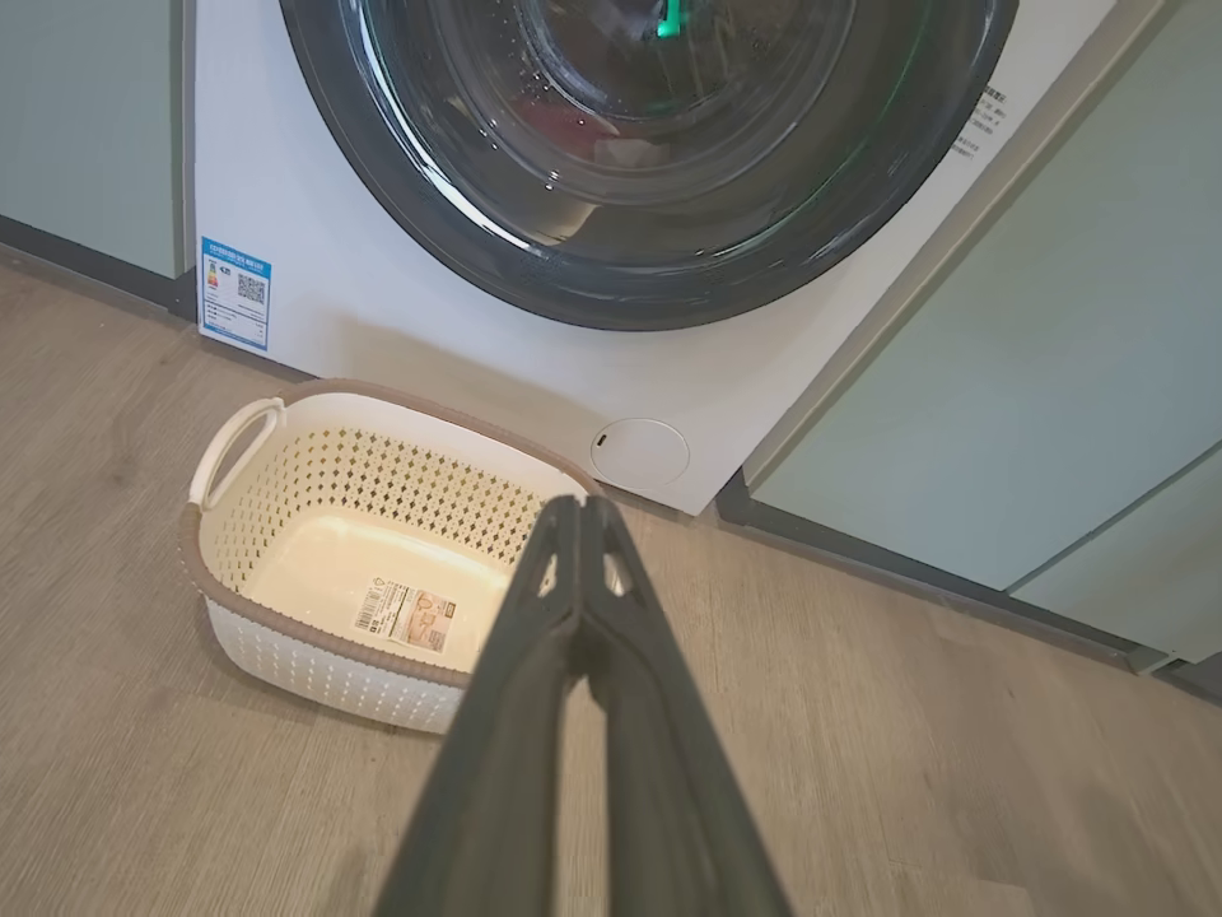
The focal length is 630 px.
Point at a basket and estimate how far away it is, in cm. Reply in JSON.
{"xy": [355, 533], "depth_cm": 61.5}
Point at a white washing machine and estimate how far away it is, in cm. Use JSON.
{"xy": [570, 208], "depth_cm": 53.3}
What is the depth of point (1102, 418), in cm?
65.3
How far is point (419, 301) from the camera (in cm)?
62.7
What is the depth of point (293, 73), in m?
0.495
